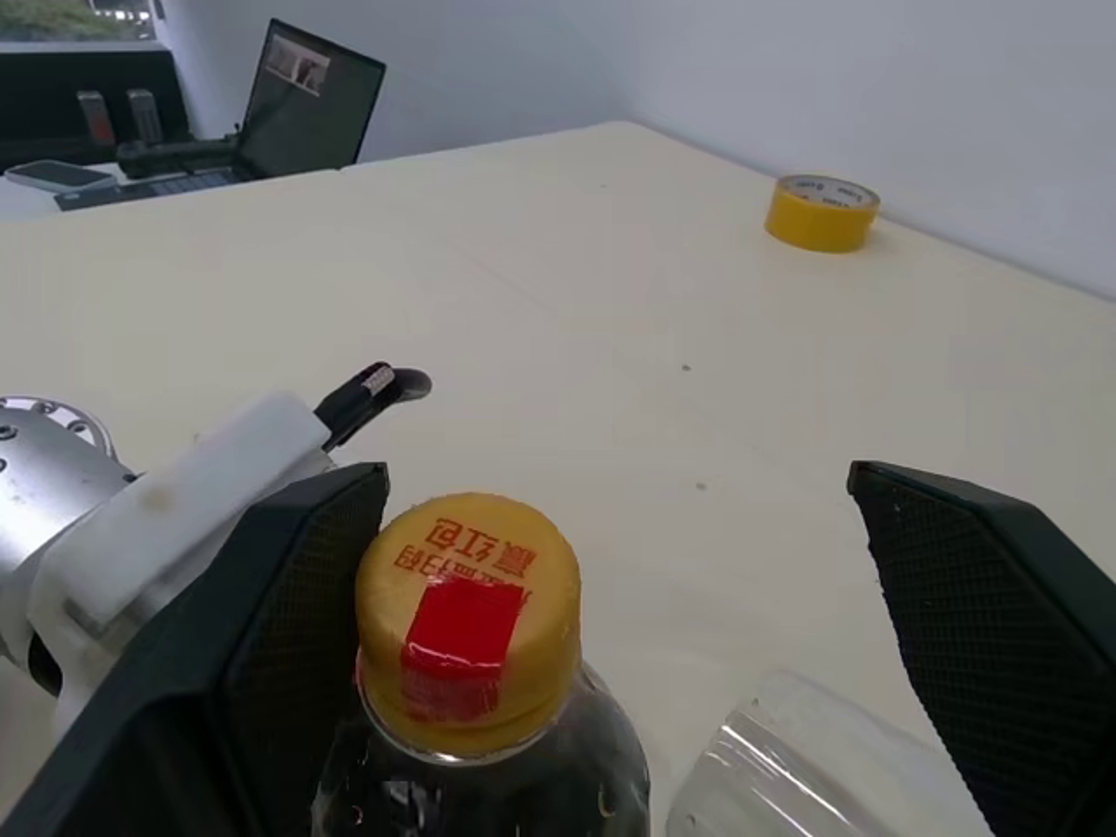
check: width of the yellow cap near (x=468, y=604) < 10 mm? (yes/no) Answer: no
The yellow cap near (x=468, y=604) is how far from the bottle near (x=471, y=714) in millimeters? Roughly is fine. Reply in plain English. Answer: Straight line: 12 mm.
Could you estimate how far the bottle near (x=471, y=714) is from the camera in millimeters? Roughly is fine. Reply in plain English. Answer: The bottle near (x=471, y=714) sits about 80 mm away.
